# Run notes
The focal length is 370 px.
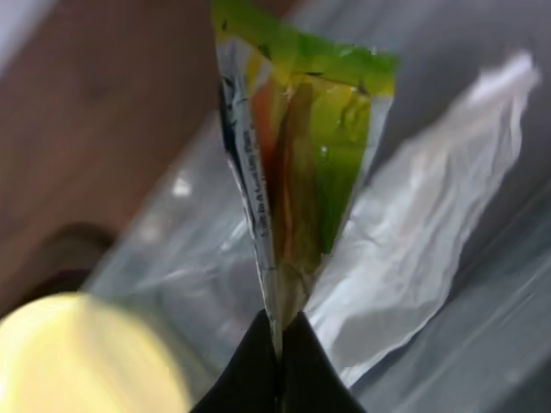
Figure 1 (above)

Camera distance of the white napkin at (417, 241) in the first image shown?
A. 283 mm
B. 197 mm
B. 197 mm
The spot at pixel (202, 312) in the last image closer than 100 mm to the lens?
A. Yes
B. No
B. No
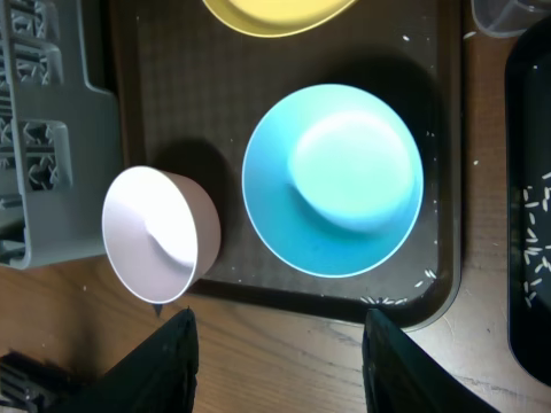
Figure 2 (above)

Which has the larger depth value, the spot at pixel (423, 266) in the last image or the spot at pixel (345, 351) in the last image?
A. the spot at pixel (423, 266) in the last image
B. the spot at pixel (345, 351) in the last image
B. the spot at pixel (345, 351) in the last image
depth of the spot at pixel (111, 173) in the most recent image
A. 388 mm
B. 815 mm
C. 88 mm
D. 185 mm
A. 388 mm
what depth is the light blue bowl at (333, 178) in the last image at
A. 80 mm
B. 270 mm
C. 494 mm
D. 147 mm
B. 270 mm
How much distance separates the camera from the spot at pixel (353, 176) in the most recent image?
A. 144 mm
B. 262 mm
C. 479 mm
B. 262 mm
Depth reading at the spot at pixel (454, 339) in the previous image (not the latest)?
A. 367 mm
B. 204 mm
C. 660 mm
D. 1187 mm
B. 204 mm
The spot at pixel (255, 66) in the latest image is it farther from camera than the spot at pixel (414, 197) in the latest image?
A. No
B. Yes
B. Yes
